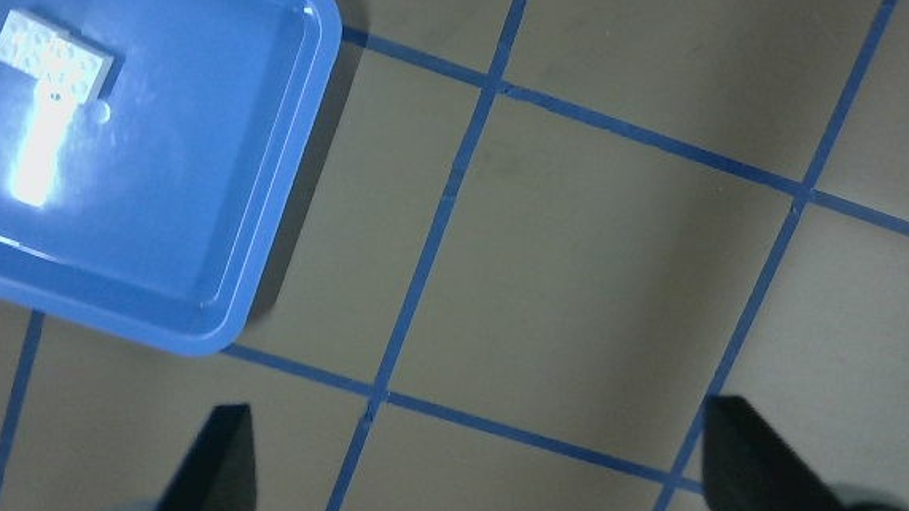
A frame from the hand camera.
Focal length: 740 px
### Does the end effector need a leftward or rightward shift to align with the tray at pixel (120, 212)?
Left.

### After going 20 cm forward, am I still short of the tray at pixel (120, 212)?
Yes.

